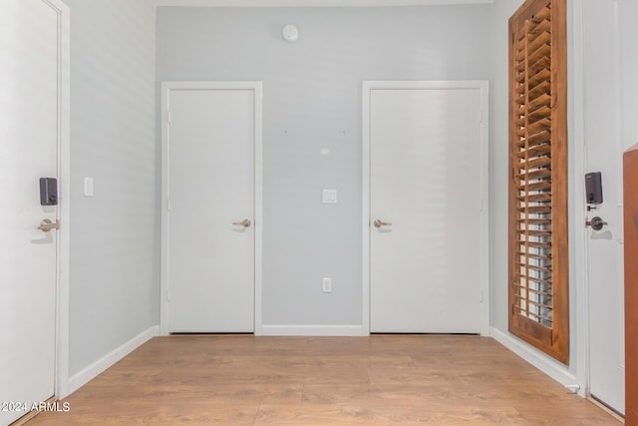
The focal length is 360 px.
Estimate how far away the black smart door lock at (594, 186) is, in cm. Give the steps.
Edges: (592, 171), (594, 204)
Physical span ≈ 16.2 cm
Span in pixels = √((594 - 592)² + (204 - 171)²) = 33 px
Depth = focal length × physical span / span in pixels = 360 × 16.2 / 33 = 176.7 cm
